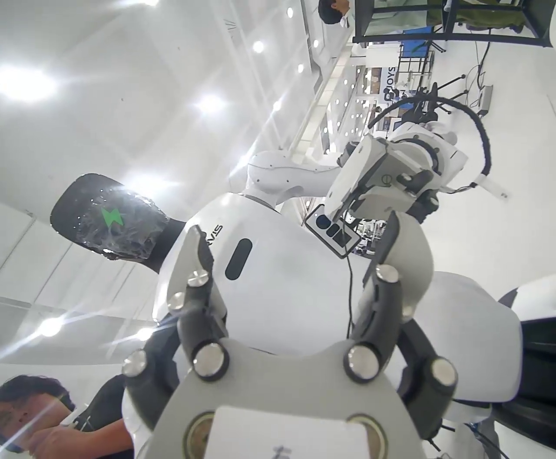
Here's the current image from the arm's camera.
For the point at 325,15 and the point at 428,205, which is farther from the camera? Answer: point at 325,15
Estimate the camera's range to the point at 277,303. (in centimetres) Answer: 33.3
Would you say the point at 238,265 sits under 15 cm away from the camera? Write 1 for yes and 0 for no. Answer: 0
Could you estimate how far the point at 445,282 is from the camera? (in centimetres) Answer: 34.6
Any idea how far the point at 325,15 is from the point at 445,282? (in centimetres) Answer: 244.7
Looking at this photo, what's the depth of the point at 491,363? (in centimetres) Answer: 26.0
